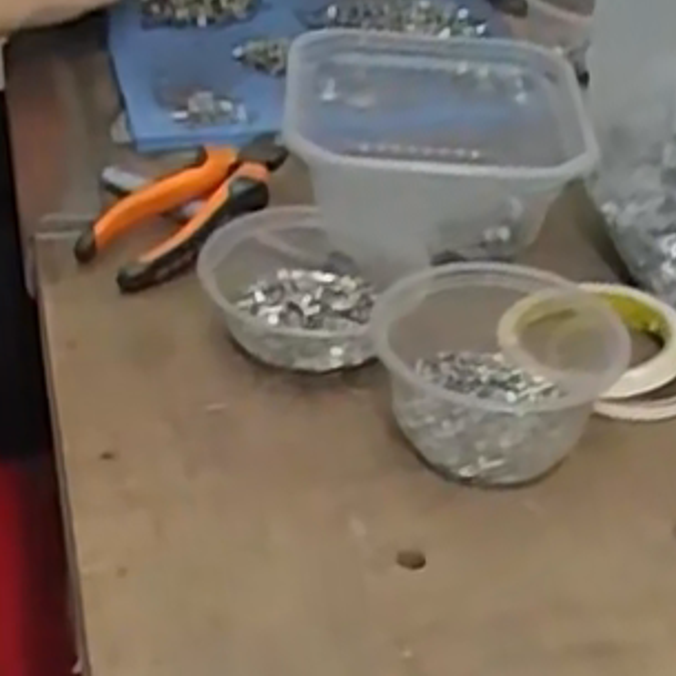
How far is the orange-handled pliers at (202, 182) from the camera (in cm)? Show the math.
Opposite edges: (116, 282), (284, 148)
Real span parallel to the image plane ≈ 12.1 cm
Apparent span = sqrt((284 - 116)^2 + (282 - 148)^2) = 215 px
Focal length ≈ 1300 px
Depth = focal length * real span / apparent span = 1300 * 12.1 / 215 = 73.2 cm
